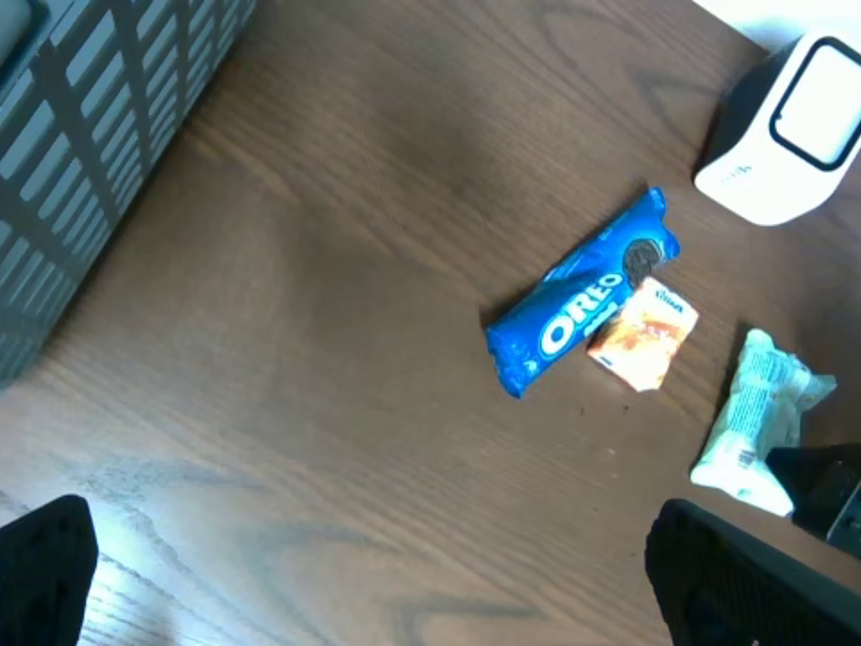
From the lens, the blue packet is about 41.2 cm away.
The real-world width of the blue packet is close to 5.4 cm.
